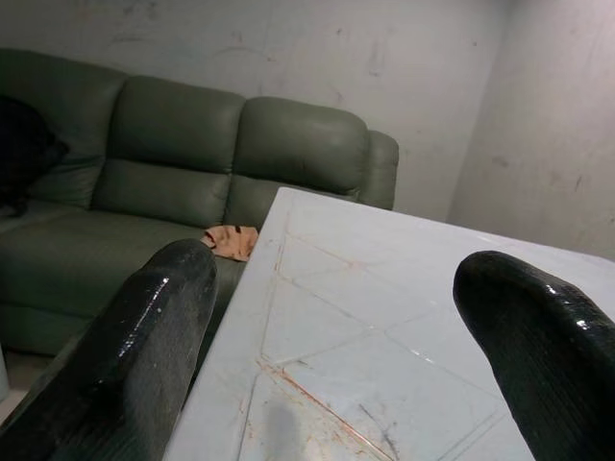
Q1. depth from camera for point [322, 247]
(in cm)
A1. 54.6 cm

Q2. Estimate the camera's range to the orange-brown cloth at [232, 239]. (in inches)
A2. 49.6 in

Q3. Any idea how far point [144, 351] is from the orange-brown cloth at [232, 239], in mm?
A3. 1221 mm

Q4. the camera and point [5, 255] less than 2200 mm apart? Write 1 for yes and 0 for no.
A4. 1

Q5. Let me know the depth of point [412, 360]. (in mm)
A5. 317 mm

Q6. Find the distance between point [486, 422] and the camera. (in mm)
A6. 262 mm

